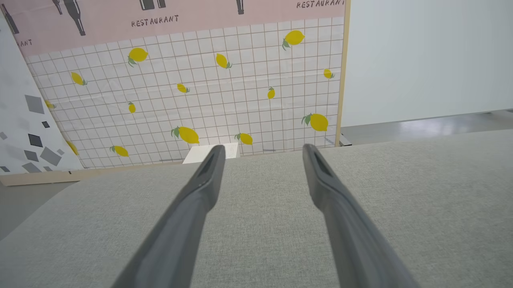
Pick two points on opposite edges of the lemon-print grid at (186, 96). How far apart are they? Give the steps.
Physical size ≈ 124.9 cm
Opposite edges: (53, 110), (338, 81)
Size in the image = sqrt((338 - 53)^2 + (110 - 81)^2) = 286 px
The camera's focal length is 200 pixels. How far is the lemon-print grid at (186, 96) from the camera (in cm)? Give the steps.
Distance = focal length * physical size / size in the image = 200 * 124.9 / 286 = 87.3 cm
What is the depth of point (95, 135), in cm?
90.5
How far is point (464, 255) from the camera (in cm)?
17.2
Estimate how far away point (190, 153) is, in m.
0.893
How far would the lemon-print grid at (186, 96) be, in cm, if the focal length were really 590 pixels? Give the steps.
Distance = focal length * physical size / size in the image = 590 * 124.9 / 286 = 257.7 cm
